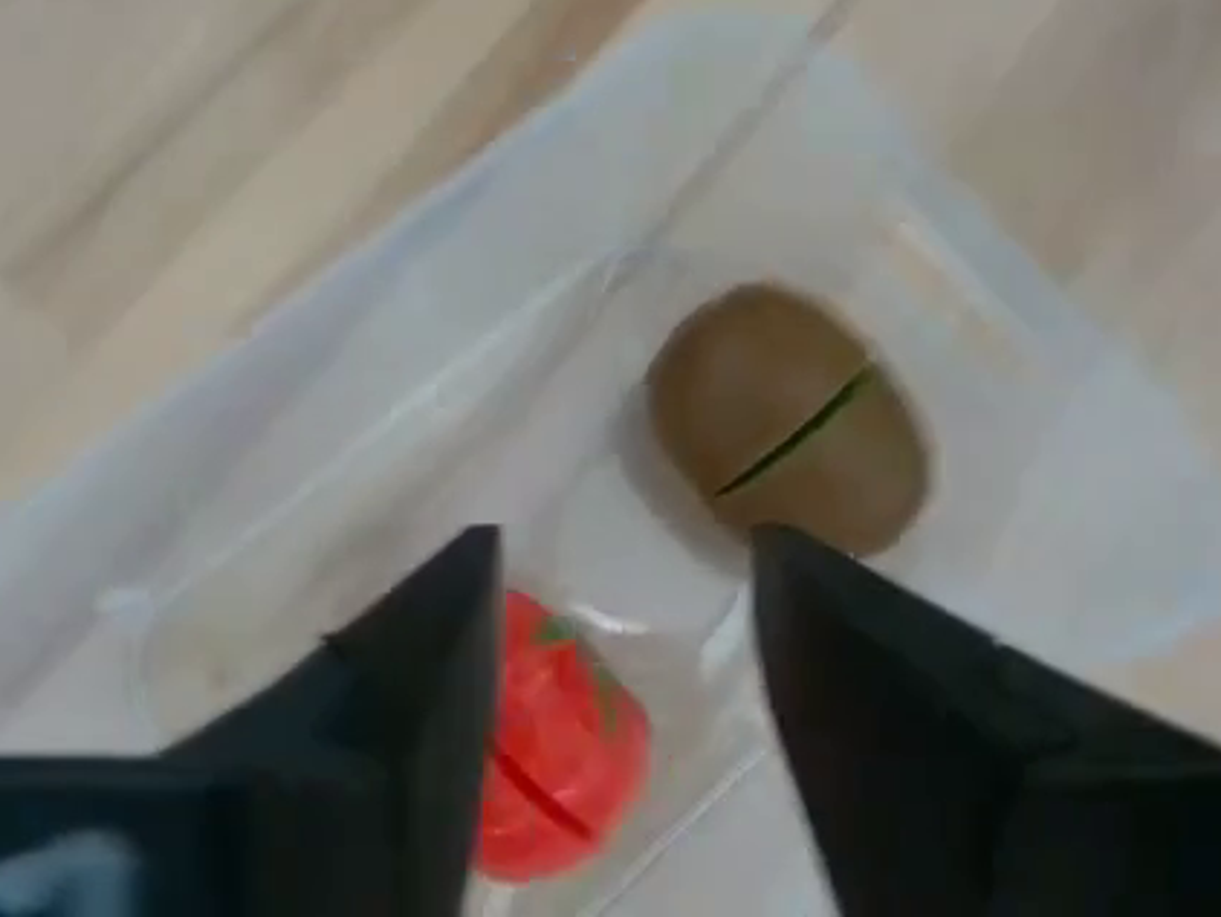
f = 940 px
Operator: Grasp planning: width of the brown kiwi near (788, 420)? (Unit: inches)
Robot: 2.5 inches
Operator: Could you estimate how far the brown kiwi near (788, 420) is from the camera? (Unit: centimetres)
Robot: 18.9 centimetres
